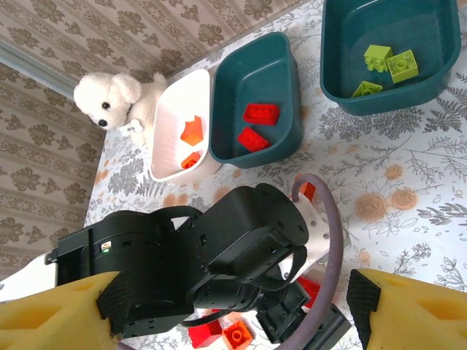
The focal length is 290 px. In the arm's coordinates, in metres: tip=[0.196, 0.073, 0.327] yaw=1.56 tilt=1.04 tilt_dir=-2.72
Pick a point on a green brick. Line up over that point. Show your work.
Green brick: pixel (367, 87)
Where the gripper would land: (398, 302)
Error right in the picture ≈ 0.033 m (measured in the arm's xy plane; from this camera angle, the point appears left of the landing spot)
Error up in the picture ≈ 0.289 m
Picture right, in the arm's axes = (cos(yaw), sin(yaw)) = (cos(1.56), sin(1.56)) = (0.011, 1.000)
Picture up, in the arm's axes = (-sin(yaw), cos(yaw)) = (-1.000, 0.011)
Move = error right * picture right + error up * picture up = 0.033 * (0.011, 1.000) + 0.289 * (-1.000, 0.011) = (-0.289, 0.036) m
Goal = tip + move = (0.196, 0.073) + (-0.289, 0.036) = (-0.093, 0.109) m
Distance to move = sqrt((-0.289)^2 + 0.036^2) = 0.291 m
Lined up before moving (within 0.02 m)? 0.291 >= 0.02, so no
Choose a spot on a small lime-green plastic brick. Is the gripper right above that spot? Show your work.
Small lime-green plastic brick: pixel (403, 65)
Where the gripper would land: (398, 302)
Error right in the picture ≈ 0.085 m
Error up in the picture ≈ 0.303 m
Picture right, in the arm's axes = (cos(yaw), sin(yaw)) = (cos(1.56), sin(1.56)) = (0.011, 1.000)
Picture up, in the arm's axes = (-sin(yaw), cos(yaw)) = (-1.000, 0.011)
Move = error right * picture right + error up * picture up = 0.085 * (0.011, 1.000) + 0.303 * (-1.000, 0.011) = (-0.302, 0.088) m
Goal = tip + move = (0.196, 0.073) + (-0.302, 0.088) = (-0.106, 0.161) m
Distance to move = sqrt((-0.302)^2 + 0.088^2) = 0.315 m
Lined up (within 0.02 m)? 0.315 >= 0.02, so no
